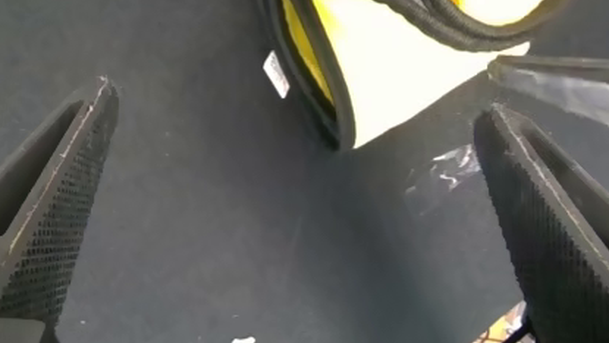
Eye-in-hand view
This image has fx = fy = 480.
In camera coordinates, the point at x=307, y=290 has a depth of 12.9in.
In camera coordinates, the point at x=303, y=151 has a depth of 11.7in.
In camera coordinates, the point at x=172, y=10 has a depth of 9.7in.
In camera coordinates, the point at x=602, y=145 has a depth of 15.1in.
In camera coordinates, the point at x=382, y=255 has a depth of 13.5in.
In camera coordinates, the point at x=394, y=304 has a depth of 14.1in.
